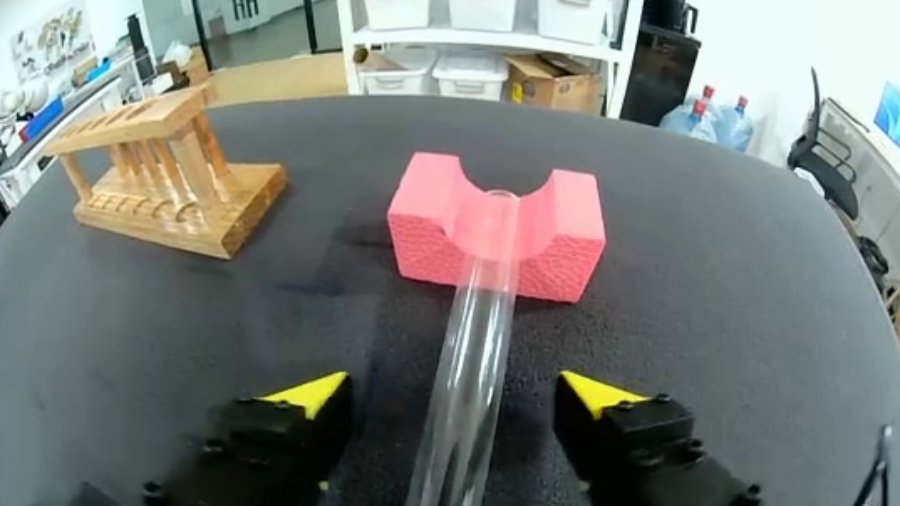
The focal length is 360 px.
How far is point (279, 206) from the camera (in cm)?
18.6
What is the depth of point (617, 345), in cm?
13.6
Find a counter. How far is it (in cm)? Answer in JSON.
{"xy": [708, 299], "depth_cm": 15.2}
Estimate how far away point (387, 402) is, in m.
0.117
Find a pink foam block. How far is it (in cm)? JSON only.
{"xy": [431, 238], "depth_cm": 13.4}
